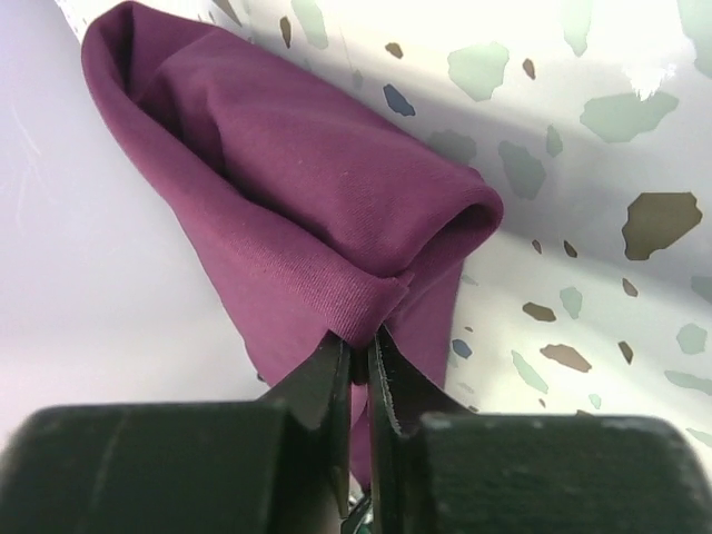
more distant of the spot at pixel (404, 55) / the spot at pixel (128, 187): The spot at pixel (128, 187)
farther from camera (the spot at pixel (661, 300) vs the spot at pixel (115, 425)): The spot at pixel (661, 300)
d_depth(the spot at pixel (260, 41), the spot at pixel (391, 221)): 7.9 centimetres
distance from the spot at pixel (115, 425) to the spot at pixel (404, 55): 14.0 centimetres
